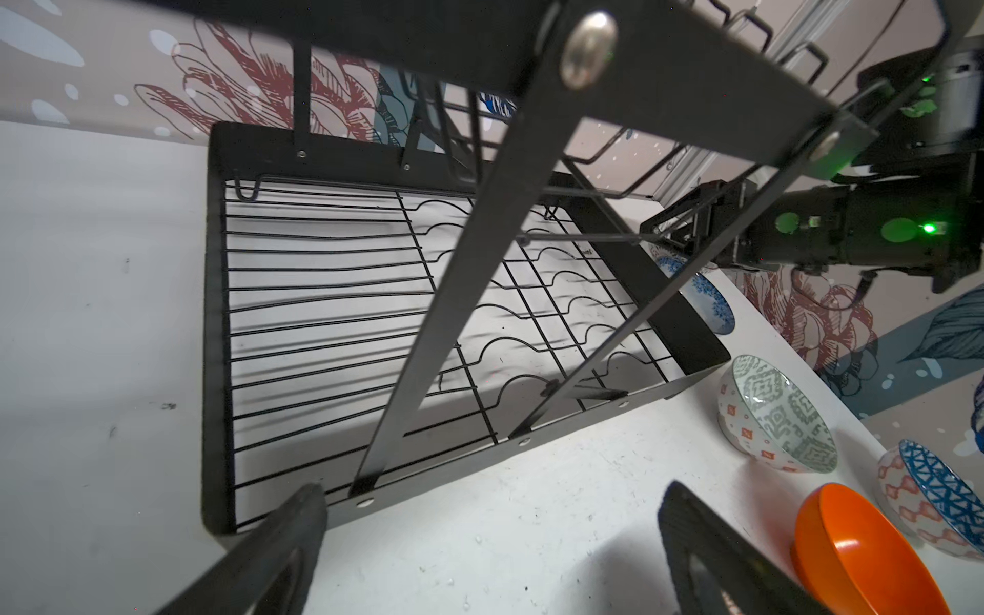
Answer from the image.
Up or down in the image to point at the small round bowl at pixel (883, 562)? down
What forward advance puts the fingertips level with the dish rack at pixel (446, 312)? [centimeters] 1.6
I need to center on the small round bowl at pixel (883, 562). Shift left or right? right
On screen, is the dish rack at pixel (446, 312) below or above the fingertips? above
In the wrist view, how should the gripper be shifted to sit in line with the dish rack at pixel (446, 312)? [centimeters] 1.0 to the left; 4.6 up
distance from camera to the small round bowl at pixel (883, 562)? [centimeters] 30.2
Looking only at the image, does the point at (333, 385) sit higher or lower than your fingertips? higher
